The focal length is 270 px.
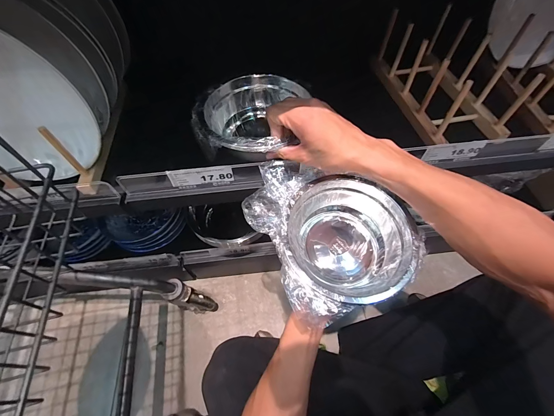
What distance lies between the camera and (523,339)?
0.419 meters

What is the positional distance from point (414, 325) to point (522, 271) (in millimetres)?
316

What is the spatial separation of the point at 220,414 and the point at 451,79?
70.3 centimetres

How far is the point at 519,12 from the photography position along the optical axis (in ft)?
1.516

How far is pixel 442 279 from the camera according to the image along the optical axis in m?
0.708

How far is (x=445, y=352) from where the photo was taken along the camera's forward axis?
50.8 centimetres

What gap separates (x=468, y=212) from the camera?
0.280 metres

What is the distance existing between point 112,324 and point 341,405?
0.571 meters

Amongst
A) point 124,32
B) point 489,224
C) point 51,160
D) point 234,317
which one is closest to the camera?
point 489,224

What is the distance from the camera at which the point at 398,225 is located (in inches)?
14.69

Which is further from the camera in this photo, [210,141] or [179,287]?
[179,287]

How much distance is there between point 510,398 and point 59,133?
0.803m

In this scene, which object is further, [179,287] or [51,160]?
[179,287]

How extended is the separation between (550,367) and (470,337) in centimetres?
10.5

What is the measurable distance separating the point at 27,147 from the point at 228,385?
457 mm

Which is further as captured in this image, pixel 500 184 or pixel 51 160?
pixel 500 184

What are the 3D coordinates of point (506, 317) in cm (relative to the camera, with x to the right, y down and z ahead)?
(38.0, 18.1, 44.1)

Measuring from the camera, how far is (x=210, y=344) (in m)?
0.645

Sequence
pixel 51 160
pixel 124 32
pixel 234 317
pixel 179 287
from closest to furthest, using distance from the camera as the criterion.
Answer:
pixel 51 160
pixel 124 32
pixel 179 287
pixel 234 317

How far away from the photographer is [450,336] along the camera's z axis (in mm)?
514

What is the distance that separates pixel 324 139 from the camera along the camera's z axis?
315mm

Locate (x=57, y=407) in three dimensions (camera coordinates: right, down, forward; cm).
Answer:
(-48.5, 44.1, 58.7)

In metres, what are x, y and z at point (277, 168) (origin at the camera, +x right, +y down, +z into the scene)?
(0.001, -0.056, 0.378)
